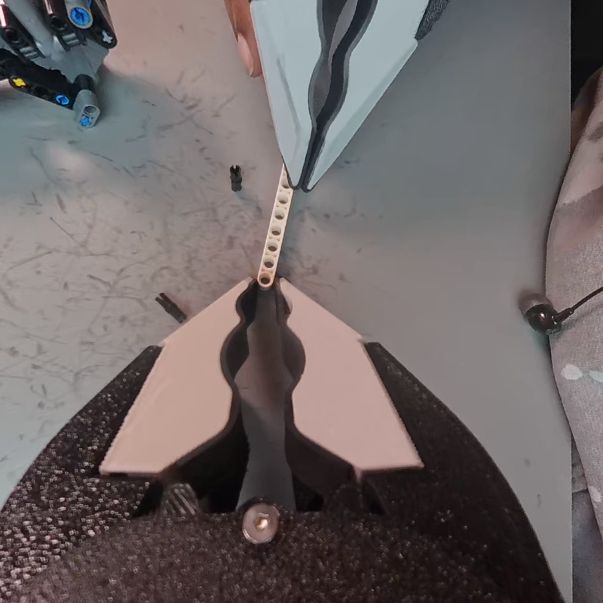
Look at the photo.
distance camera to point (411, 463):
6.6 cm.
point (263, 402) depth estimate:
14.6 cm.
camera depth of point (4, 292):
13.3 cm.
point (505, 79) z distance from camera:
19.7 cm.
